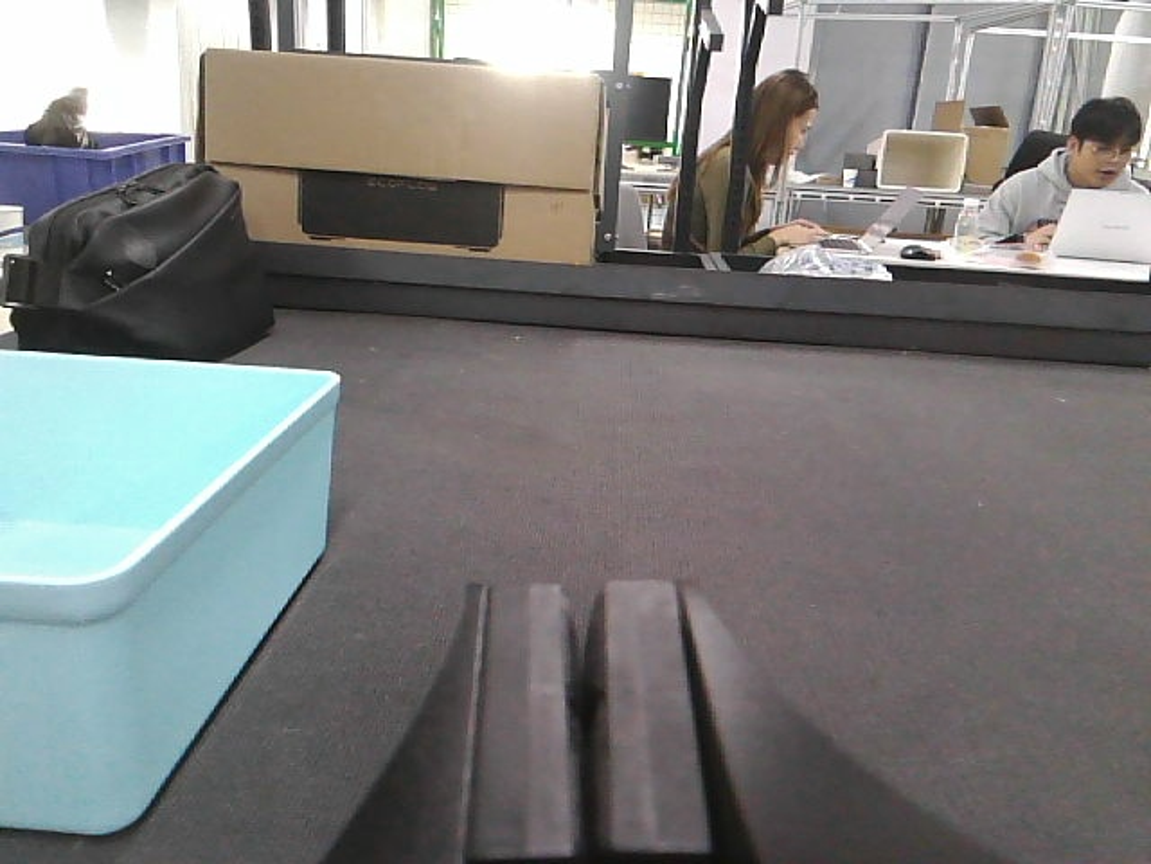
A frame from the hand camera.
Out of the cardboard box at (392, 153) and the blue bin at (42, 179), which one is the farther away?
The blue bin
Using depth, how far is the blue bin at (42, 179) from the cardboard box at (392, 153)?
87.8 cm
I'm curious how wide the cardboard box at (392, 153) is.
21.9 cm
